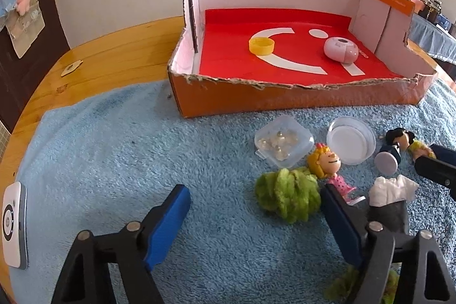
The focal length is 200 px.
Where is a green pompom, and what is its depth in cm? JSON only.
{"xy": [285, 193], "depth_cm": 9.9}
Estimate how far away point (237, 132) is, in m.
0.148
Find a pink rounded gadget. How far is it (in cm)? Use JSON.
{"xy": [338, 49], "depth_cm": 20.5}
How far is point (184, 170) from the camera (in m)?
0.127
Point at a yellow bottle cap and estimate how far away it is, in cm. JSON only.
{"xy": [260, 46], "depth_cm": 21.0}
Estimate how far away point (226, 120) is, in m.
0.154
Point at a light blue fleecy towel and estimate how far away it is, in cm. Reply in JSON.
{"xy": [104, 158], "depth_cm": 12.6}
